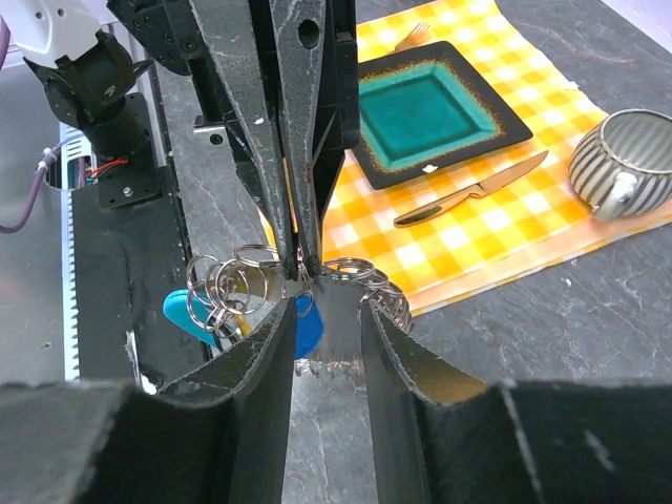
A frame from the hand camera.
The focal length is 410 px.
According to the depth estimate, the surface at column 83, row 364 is 38.0cm from the camera.
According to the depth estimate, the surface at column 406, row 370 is 8.5cm from the camera.
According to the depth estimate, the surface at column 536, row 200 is 45.0cm from the camera.
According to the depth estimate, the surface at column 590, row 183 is 41.1cm from the camera.
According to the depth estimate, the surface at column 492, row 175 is 47.0cm from the camera.
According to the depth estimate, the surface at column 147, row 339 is 39.1cm from the camera.
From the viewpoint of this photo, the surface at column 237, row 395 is 6.8cm away.
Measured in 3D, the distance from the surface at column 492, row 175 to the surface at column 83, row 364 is 46.8cm.
